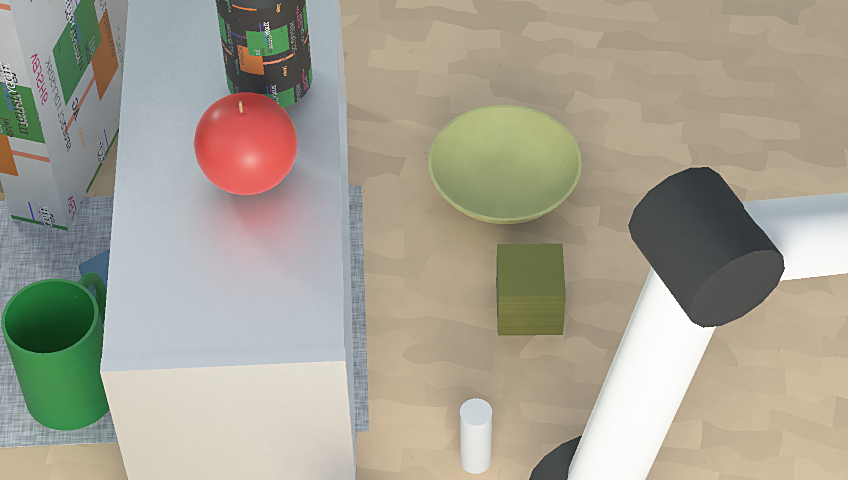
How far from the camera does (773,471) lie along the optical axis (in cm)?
157.7

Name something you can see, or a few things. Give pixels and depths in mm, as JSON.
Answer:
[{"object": "mug", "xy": [54, 327], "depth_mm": 1622}, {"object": "bowl", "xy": [504, 163], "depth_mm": 1788}]

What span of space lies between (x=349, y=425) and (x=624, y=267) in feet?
1.223

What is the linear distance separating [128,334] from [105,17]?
431mm

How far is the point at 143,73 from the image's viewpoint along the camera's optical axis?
1569mm

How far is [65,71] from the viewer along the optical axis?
5.455 ft

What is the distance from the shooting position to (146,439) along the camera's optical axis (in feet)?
4.771

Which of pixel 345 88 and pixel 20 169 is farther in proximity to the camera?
pixel 345 88

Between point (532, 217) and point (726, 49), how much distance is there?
12.53 inches

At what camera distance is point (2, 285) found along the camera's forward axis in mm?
1710

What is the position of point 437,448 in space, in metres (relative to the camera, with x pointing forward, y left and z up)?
(1.596, -0.011, -0.176)

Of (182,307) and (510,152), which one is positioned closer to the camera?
(182,307)

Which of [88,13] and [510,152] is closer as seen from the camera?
[88,13]

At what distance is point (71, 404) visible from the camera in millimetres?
1583

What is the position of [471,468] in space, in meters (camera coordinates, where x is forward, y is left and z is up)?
(1.575, -0.039, -0.190)

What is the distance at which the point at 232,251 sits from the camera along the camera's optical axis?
1450 mm

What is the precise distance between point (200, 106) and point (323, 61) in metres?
0.110

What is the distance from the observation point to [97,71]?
173.7 centimetres
